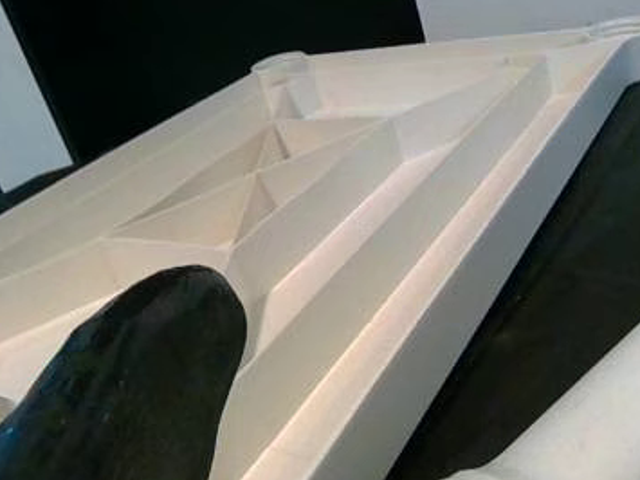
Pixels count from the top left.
Between point (114, 341) and point (334, 282), the greater distance from the camera belongs to point (334, 282).
Between point (116, 448) and point (547, 206), the one lying at greater depth is point (547, 206).
The real-world distance between point (334, 282) and point (547, 206) is approximately 126 millimeters.
